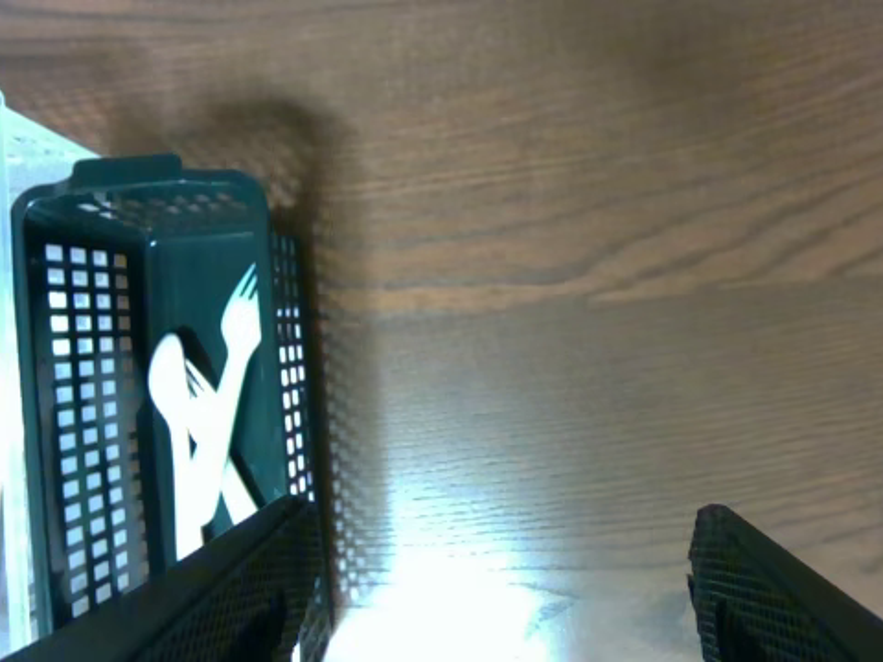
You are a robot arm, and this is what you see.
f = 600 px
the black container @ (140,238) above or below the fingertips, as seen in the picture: above
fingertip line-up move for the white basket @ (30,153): 243 millimeters to the left, 27 millimeters up
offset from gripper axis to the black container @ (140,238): 218 millimeters to the left, 27 millimeters down
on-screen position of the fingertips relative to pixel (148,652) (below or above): above
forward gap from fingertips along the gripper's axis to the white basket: 239 millimeters
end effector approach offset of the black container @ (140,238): 272 millimeters
